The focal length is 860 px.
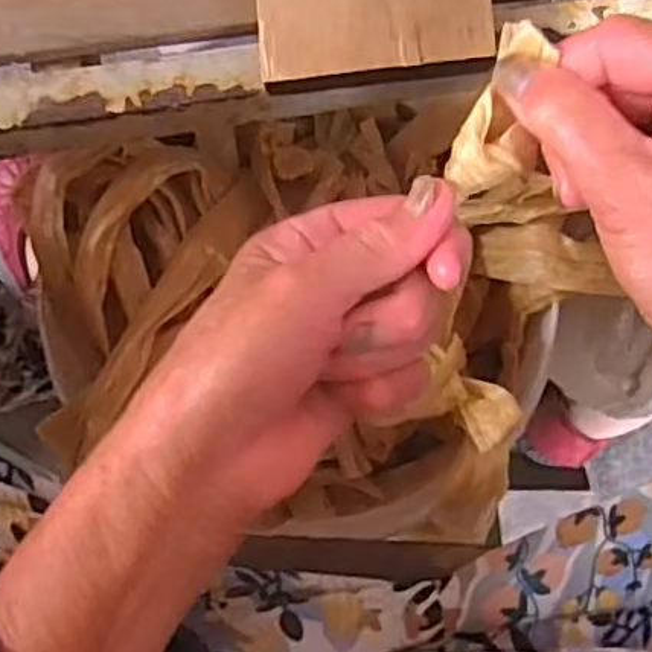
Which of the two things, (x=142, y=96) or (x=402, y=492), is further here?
(x=402, y=492)

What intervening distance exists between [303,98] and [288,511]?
226mm

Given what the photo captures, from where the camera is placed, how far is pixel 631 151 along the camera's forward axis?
0.737 feet

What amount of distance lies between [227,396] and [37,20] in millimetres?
182

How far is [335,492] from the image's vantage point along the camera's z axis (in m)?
0.466

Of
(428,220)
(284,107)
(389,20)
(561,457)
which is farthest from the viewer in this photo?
(561,457)

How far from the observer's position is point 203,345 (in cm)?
24.3

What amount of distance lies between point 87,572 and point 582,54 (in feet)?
0.650

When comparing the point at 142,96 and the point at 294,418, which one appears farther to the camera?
the point at 142,96

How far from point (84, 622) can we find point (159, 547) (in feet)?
0.083

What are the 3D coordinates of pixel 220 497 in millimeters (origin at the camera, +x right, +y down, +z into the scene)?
(-29, 47, 248)

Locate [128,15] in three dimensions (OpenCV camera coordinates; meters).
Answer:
(-0.075, -0.118, 0.327)

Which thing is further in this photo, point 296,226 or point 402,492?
point 402,492

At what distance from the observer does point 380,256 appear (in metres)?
0.251

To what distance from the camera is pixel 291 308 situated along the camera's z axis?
241mm

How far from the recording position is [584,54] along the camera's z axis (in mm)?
240

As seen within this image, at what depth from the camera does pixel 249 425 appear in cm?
24.5

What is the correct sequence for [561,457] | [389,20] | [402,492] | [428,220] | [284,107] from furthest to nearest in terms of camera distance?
[561,457] > [402,492] > [284,107] > [389,20] > [428,220]

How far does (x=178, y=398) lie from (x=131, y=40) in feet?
0.523

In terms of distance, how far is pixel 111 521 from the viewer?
0.242 m

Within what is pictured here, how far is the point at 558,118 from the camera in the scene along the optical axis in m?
0.231

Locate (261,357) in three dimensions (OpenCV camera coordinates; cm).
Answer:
(-1.7, 0.8, 24.0)

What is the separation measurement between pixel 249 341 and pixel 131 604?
0.251 ft
